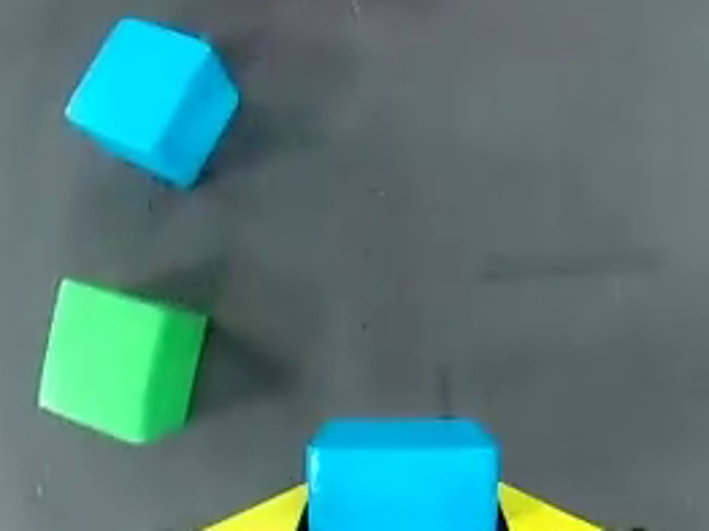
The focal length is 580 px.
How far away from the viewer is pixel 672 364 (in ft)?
0.447

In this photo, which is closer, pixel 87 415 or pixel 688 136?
pixel 87 415

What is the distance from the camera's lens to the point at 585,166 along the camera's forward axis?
14.6 centimetres

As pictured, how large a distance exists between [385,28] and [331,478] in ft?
0.410

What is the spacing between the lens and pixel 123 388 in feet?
0.378

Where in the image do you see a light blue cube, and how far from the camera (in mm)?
[399, 516], 80 mm

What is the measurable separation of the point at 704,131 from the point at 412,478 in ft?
0.448

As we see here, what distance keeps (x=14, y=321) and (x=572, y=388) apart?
160mm

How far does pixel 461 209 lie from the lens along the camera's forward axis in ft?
0.480

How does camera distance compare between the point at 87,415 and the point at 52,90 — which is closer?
the point at 87,415

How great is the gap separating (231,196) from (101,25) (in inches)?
3.12

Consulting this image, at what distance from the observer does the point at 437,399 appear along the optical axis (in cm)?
14.0

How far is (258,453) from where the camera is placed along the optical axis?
14.1 cm

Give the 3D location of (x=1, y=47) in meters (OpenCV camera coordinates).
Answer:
(-0.128, -0.078, 0.166)

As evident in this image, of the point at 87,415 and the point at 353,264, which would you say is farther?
the point at 353,264

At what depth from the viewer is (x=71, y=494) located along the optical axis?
14.2cm

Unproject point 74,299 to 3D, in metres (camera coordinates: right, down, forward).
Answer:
(-0.064, 0.007, 0.119)

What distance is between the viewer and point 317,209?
14.9cm
